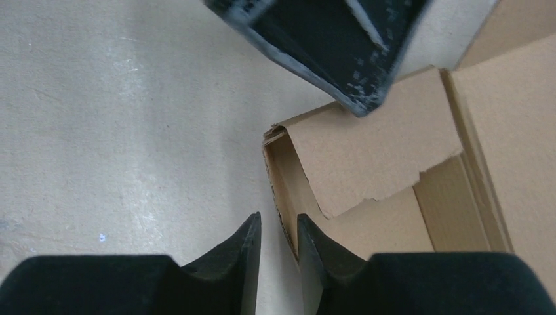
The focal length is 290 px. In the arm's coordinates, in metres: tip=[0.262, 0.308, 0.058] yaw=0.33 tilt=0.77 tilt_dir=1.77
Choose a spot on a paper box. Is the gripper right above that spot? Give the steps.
Paper box: pixel (466, 184)
Spot straight below the gripper: (273, 201)
Gap right in the image ≈ 0.107 m
Gap up in the image ≈ 0.013 m
Image right, in the arm's axes = (cos(yaw), sin(yaw)) = (cos(0.33), sin(0.33)) = (0.946, 0.324)
Image up, in the arm's axes = (-sin(yaw), cos(yaw)) = (-0.324, 0.946)
Move = gap right * image right + gap up * image up = 0.107 * (0.946, 0.324) + 0.013 * (-0.324, 0.946) = (0.097, 0.047) m
Target = tip + move = (0.262, 0.308) + (0.097, 0.047) = (0.359, 0.355) m
Length of the move = sqrt(0.097^2 + 0.047^2) = 0.108 m
Lined up (within 0.02 m)? 0.108 >= 0.02, so no
